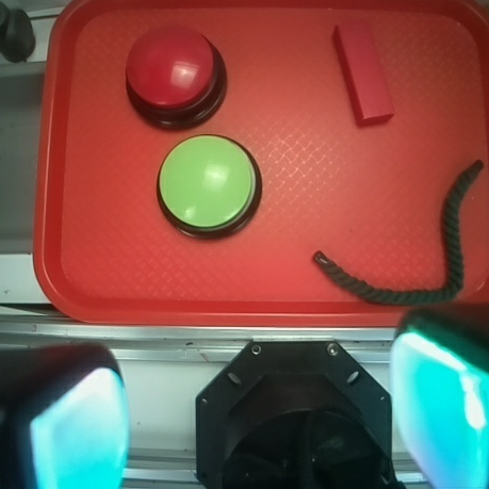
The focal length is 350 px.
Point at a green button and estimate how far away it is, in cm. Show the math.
Position in the image: (208, 183)
Endpoints: (159, 182), (255, 182)
Apparent span = 255 - 159 = 96 px
Real span: about 7.4 cm
Depth = focal length * real span / apparent span = 350 * 7.4 / 96 = 27.0 cm
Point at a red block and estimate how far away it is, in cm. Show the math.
Position in the image: (362, 72)
Endpoints: (345, 77), (382, 67)
Apparent span = sqrt((382 - 345)^2 + (77 - 67)^2) = 38 px
Real span: about 3.3 cm
Depth = focal length * real span / apparent span = 350 * 3.3 / 38 = 30.4 cm
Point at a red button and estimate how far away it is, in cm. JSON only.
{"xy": [173, 70], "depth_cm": 27.7}
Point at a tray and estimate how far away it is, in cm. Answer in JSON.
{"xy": [277, 287], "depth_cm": 29.9}
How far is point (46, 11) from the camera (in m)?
0.330
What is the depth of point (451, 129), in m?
0.308
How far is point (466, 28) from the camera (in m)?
0.316
